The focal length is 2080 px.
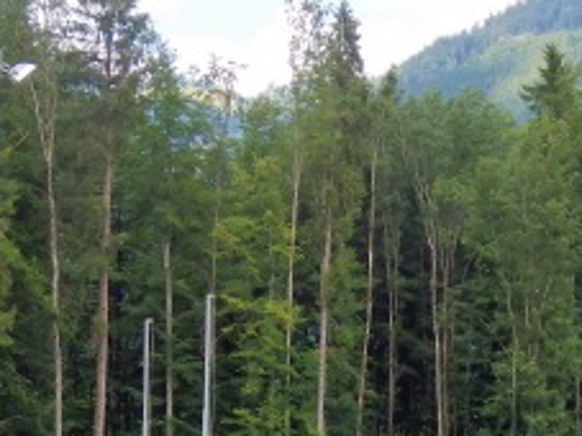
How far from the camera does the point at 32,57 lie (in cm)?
7888

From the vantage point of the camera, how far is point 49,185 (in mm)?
79036

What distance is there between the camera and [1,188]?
250 feet

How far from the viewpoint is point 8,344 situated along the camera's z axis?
255 feet

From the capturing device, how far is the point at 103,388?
7858 cm
